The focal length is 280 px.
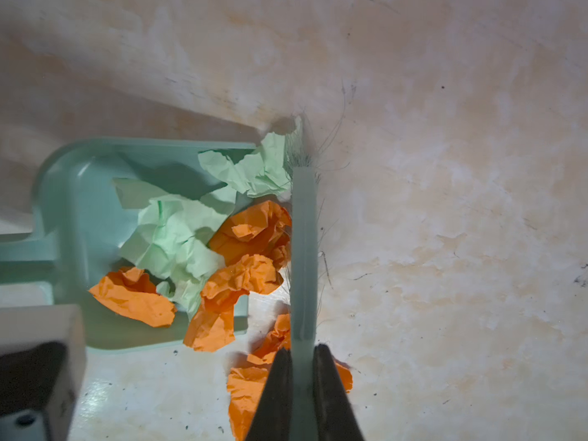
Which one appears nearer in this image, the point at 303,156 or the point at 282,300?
the point at 303,156

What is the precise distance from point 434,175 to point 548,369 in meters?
0.253

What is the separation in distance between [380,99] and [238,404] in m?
0.274

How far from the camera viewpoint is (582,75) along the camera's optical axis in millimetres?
211

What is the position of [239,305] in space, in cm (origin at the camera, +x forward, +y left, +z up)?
(23.5, 4.5, -6.5)

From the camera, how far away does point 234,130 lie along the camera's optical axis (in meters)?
0.198

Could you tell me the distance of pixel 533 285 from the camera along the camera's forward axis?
26.5 centimetres

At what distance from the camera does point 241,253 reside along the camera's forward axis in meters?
0.201

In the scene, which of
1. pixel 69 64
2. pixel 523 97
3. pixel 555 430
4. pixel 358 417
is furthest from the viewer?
pixel 555 430

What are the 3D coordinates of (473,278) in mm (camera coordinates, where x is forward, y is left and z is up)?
(256, -166, -50)

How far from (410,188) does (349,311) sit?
114 mm

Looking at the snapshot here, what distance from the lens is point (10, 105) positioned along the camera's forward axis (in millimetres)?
180

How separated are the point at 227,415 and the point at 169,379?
6.4 centimetres

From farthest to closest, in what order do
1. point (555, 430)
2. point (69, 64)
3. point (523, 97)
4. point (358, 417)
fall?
point (555, 430), point (358, 417), point (523, 97), point (69, 64)

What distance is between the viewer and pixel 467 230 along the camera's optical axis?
0.789 ft

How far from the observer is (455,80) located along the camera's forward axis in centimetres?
20.2

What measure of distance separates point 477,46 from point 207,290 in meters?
0.256

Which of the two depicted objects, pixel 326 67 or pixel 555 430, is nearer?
pixel 326 67

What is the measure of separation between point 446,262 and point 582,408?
26.6 centimetres

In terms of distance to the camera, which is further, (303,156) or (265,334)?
(265,334)

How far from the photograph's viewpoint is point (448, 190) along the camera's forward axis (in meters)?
0.228

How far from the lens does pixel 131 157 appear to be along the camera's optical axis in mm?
191

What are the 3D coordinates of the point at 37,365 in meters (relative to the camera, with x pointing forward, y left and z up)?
(0.090, 0.078, -0.041)
